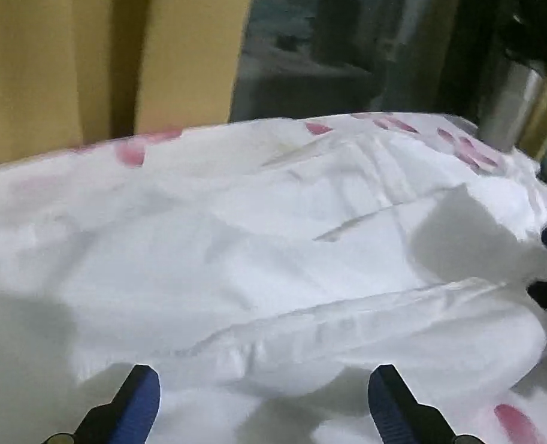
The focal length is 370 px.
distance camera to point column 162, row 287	14.7 cm.
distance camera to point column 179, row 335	13.7 cm.
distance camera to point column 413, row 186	25.0 cm.
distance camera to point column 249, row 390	12.7 cm.
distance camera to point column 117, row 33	27.4 cm.
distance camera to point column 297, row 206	20.4 cm.
